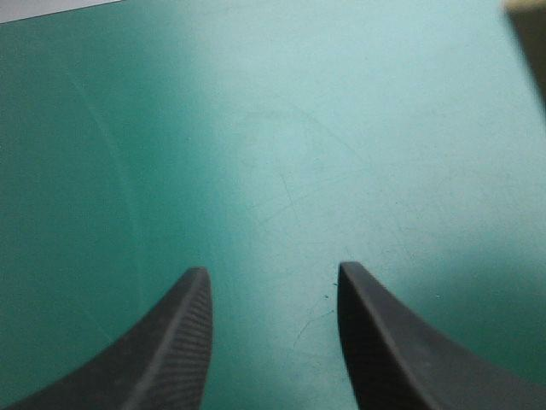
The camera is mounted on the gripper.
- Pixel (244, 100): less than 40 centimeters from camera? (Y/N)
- N
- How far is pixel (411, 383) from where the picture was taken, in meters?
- Roughly 0.063 meters
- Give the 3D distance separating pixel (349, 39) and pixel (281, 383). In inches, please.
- Roughly 15.5 inches
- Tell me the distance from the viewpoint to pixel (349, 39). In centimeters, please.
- Roughly 52.3 centimeters
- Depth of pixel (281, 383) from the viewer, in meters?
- Roughly 0.346 meters
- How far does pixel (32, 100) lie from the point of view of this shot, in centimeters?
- Roughly 49.0 centimeters
